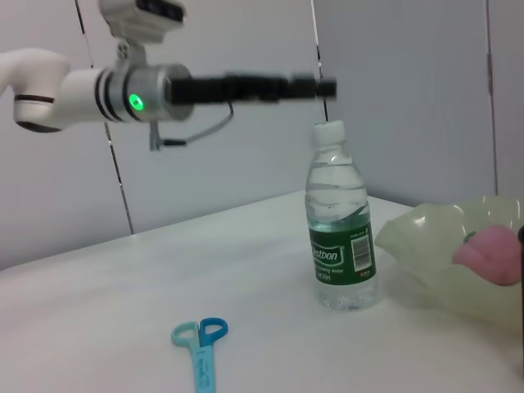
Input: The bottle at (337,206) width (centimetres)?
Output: 5.7
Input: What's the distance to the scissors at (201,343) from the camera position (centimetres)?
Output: 45.3
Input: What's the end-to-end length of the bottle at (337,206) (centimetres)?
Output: 17.7
